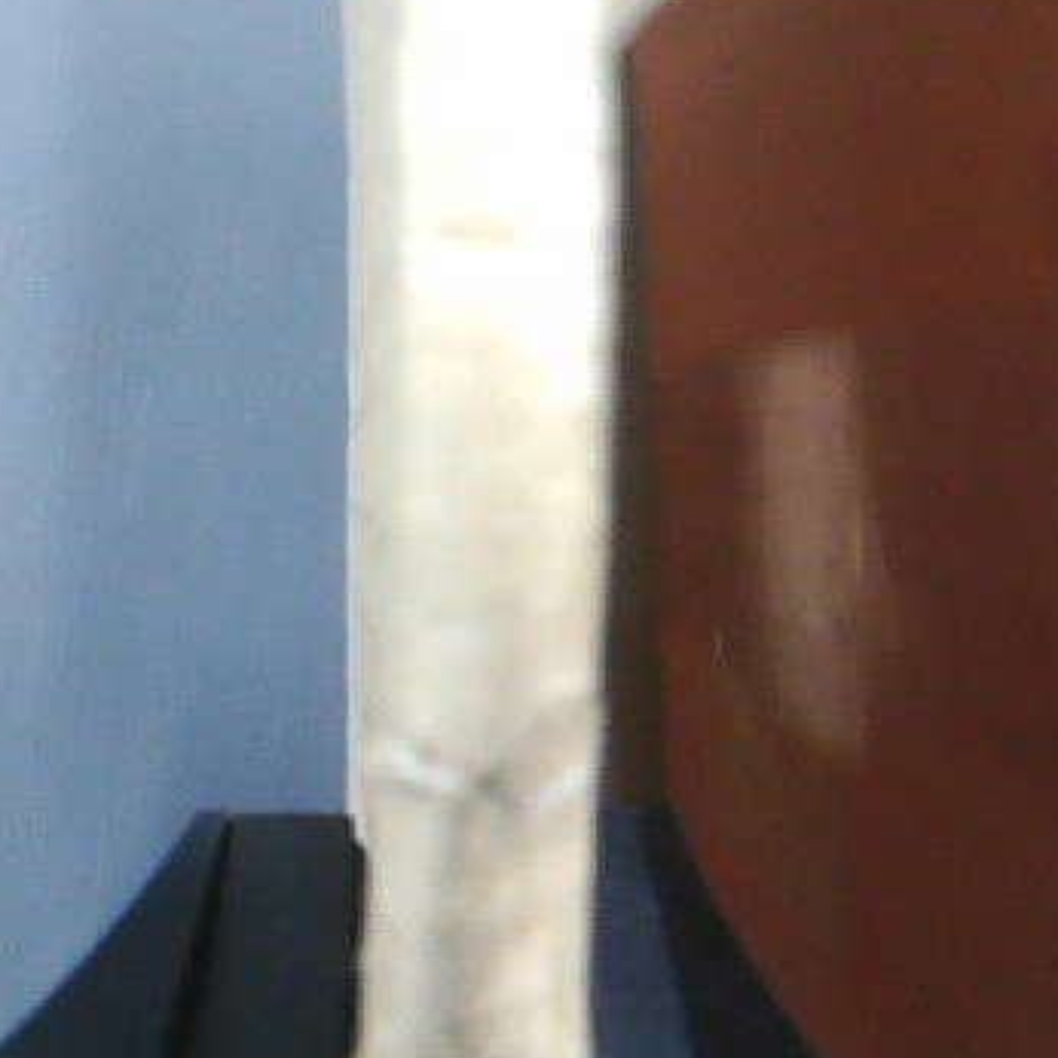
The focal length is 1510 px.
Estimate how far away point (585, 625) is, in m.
0.085
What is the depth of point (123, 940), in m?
0.099
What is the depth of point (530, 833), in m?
0.085
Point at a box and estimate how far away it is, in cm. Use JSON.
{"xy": [472, 423], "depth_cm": 8.4}
